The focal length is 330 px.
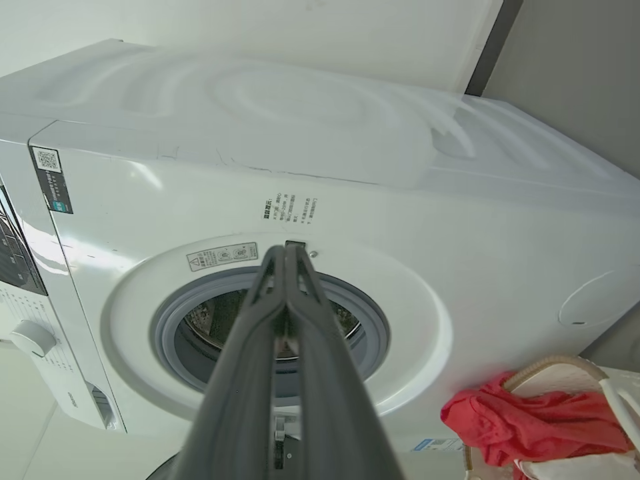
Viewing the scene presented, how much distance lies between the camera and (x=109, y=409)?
537 millimetres

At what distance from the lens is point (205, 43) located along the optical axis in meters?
0.71

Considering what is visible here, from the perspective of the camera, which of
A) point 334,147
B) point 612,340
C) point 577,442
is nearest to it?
point 334,147

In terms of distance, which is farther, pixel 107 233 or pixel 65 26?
pixel 65 26

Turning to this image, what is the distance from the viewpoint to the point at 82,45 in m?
0.66

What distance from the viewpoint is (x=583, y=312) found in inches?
17.86

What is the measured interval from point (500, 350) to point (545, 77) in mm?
539

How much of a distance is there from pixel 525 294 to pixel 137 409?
24.23 inches

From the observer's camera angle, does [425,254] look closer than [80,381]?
Yes

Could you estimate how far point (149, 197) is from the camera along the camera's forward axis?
284 mm

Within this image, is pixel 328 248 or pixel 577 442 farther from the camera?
pixel 577 442

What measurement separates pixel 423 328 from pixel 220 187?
0.34m

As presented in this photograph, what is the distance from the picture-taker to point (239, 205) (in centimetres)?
29.9

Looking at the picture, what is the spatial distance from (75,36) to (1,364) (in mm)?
1297

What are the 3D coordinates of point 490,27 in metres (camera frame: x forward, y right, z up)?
(0.762, 0.380, 0.476)

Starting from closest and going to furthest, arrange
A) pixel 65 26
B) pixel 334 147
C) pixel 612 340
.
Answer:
pixel 334 147 → pixel 612 340 → pixel 65 26

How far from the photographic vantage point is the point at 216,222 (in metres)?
0.31

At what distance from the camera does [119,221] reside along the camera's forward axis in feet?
0.97

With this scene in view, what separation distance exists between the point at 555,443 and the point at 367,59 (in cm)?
78.3

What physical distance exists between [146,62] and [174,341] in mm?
438

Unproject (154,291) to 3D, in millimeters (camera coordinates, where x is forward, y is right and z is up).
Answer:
(383, -203, -62)

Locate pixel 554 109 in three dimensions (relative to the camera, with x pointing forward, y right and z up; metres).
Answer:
(0.650, 0.436, 0.244)

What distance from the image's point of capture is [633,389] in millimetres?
373
